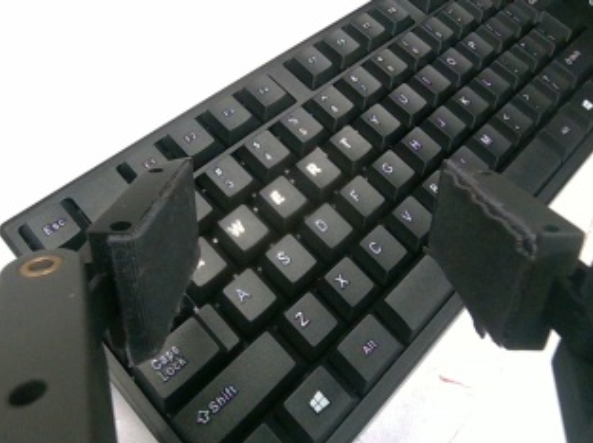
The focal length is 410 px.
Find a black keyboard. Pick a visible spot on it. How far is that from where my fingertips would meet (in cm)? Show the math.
Where the fingertips would meet: pixel (306, 209), depth ≈ 10.8 cm
Black keyboard: pixel (487, 84), depth ≈ 18.9 cm
Ahead = object depth - fingertip depth = 18.9 - 10.8 = 8.1 cm
Right of the fingertips ≈ 8.7 cm
Down from the fingertips ≈ -6.1 cm
Straight-line distance = √(ahead² + right² + down²) = √(8.1² + 8.7² + (-6.1)²) = 13.4 cm
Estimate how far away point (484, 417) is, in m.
0.145
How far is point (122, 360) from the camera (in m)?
0.123
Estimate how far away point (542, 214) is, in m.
0.078
